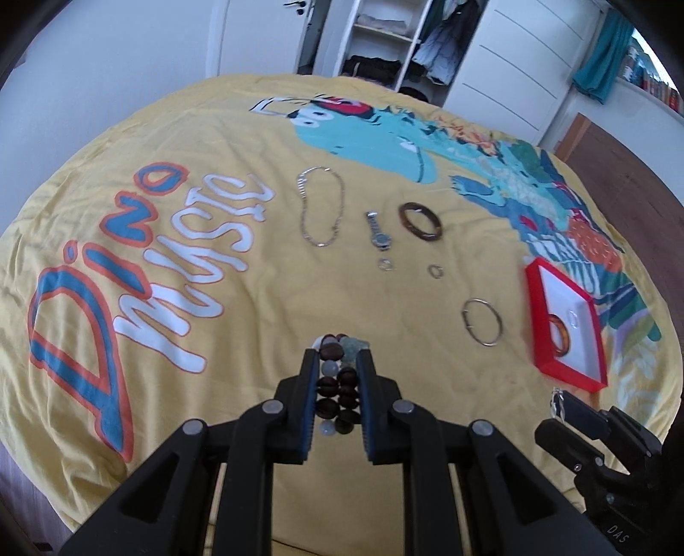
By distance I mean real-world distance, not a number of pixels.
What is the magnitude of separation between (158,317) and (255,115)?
524 millimetres

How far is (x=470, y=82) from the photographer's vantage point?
1.013 m

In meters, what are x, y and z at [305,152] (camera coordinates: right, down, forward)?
(-0.058, -0.242, 0.422)

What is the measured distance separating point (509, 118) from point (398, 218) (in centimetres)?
156.3

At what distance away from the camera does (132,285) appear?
0.672ft

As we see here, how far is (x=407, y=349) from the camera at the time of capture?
0.252m

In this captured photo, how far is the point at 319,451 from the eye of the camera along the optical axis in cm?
17.5

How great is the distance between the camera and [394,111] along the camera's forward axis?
2.314 feet

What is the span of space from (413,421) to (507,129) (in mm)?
1858

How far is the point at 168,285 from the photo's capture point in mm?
217

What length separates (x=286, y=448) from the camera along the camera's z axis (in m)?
0.066

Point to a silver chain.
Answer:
(321,210)

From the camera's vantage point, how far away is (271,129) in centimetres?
45.2

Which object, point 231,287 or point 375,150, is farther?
point 375,150

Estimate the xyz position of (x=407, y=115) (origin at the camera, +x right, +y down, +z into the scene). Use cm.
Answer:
(22.4, -56.2, 69.7)

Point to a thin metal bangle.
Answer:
[482, 321]

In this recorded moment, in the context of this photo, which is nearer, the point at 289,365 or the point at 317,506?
the point at 317,506

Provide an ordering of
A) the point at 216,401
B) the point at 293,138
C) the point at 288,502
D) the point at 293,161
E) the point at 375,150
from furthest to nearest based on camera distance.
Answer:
1. the point at 375,150
2. the point at 293,138
3. the point at 293,161
4. the point at 216,401
5. the point at 288,502

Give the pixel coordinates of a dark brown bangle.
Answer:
(421, 220)

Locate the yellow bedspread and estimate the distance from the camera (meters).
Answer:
(240,325), 0.220 meters

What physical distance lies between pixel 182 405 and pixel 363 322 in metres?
0.185

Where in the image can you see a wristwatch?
(378, 233)
